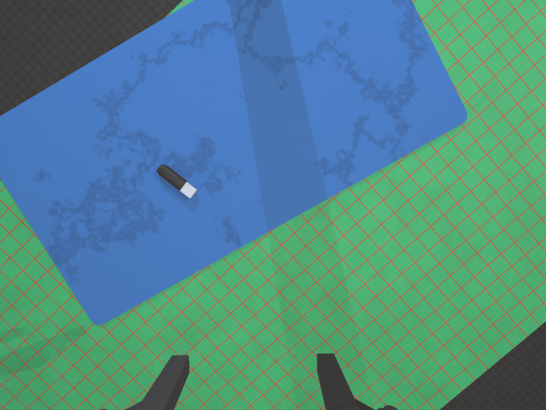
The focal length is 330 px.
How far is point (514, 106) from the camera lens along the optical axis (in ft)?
1.415

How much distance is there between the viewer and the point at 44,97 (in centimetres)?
42.4

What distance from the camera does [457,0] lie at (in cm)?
41.9

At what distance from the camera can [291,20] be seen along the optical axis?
0.417m

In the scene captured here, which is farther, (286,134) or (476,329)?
(476,329)

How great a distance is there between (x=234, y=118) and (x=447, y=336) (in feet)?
1.386

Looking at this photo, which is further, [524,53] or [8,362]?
[8,362]

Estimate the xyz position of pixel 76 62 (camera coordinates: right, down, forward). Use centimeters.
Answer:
(-73.3, -52.9, 121.3)

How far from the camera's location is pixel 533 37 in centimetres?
42.3

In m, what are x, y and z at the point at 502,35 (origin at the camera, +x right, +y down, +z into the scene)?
(0.298, -0.220, 0.423)

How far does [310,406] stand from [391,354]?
0.137 metres

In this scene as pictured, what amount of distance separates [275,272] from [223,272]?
7.2 cm

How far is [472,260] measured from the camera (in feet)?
1.476

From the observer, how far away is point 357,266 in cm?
45.0

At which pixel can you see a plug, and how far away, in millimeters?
(177, 180), 421 millimeters

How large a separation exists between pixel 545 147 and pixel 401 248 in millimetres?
234

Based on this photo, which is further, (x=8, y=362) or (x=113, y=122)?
(x=8, y=362)

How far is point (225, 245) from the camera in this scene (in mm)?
443
